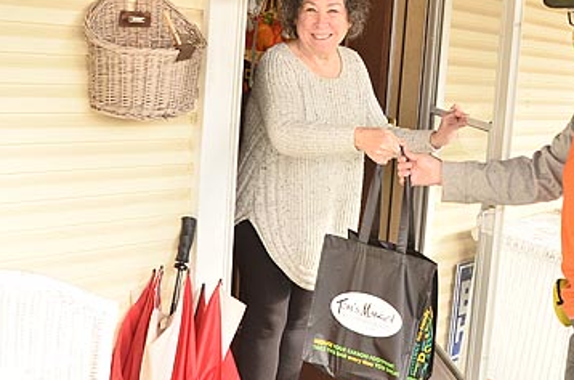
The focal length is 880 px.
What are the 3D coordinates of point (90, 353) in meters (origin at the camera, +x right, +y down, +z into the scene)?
(-0.44, 0.37, 2.08)

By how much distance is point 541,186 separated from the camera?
253cm

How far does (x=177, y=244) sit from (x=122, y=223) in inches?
8.1

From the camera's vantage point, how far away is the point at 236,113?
281 centimetres

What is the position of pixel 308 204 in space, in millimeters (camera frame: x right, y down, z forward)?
(74, 48, 2977)

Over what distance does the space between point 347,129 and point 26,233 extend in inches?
37.8

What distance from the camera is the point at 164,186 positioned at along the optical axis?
2674 mm

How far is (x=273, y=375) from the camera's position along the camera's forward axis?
10.6ft

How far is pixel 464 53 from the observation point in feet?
10.8

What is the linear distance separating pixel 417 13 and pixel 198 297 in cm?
148

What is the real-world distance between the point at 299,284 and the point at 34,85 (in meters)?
1.16

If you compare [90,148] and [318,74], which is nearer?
[90,148]

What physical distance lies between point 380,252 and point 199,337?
1.92ft

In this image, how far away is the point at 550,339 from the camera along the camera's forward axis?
11.7 feet

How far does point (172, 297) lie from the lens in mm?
2715

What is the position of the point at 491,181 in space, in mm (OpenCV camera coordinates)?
(604, -23, 2569)

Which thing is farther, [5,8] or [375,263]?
[375,263]

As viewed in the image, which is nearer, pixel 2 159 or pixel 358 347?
pixel 2 159

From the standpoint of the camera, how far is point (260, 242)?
3026 millimetres

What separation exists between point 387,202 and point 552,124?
143 centimetres

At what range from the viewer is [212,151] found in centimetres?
275
